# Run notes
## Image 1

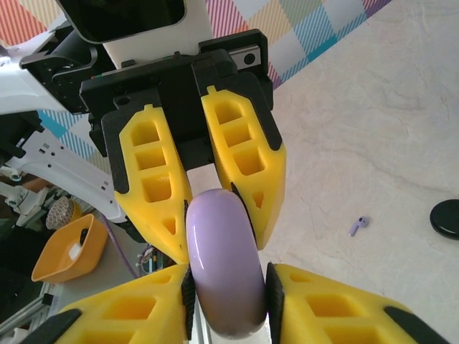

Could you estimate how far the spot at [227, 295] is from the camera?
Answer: ~8 centimetres.
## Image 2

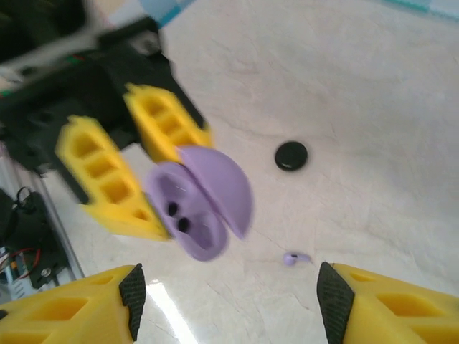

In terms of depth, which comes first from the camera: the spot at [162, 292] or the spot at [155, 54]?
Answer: The spot at [155, 54].
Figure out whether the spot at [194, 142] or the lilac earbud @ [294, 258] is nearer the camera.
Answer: The spot at [194, 142].
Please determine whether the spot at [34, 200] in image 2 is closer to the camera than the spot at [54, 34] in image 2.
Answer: No.
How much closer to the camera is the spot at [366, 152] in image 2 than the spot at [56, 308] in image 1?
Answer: 33 centimetres.
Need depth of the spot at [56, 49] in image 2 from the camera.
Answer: ~14 centimetres.
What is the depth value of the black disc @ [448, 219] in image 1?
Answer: ~32 centimetres.
